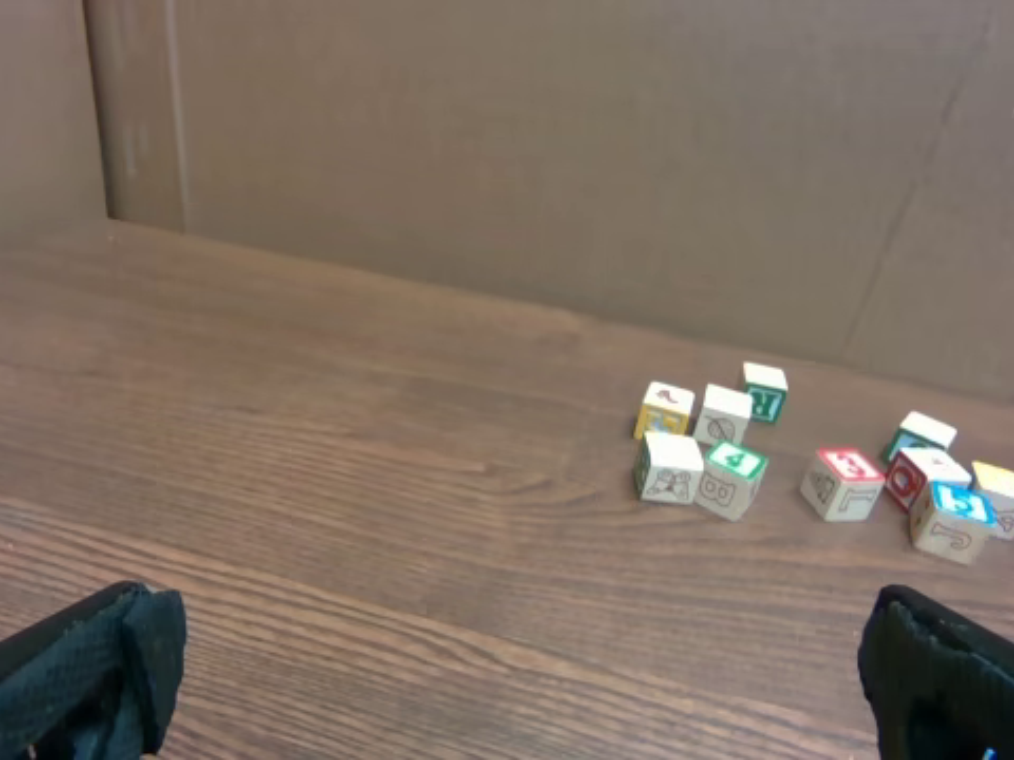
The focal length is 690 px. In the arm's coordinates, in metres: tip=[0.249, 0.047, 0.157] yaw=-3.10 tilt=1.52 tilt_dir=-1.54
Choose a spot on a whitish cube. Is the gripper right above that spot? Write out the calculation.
Whitish cube: pixel (736, 465)
Spot straight below the gripper: below the picture
Error right in the picture ≈ 0.157 m
Error up in the picture ≈ 0.248 m
Picture right, in the arm's axes = (cos(yaw), sin(yaw)) = (cos(-3.10), sin(-3.10)) = (-0.999, -0.042)
Picture up, in the arm's axes = (-sin(yaw), cos(yaw)) = (0.042, -0.999)
Move = error right × picture right + error up × picture up = 0.157 × (-0.999, -0.042) + 0.248 × (0.042, -0.999) = (-0.146, -0.254) m
Target = tip + move = (0.249, 0.047) + (-0.146, -0.254) = (0.103, -0.207) m
Distance to move = √((-0.146)² + (-0.254)²) = 0.293 m
Lined up (within 0.02 m)? 0.293 ≥ 0.02, so no
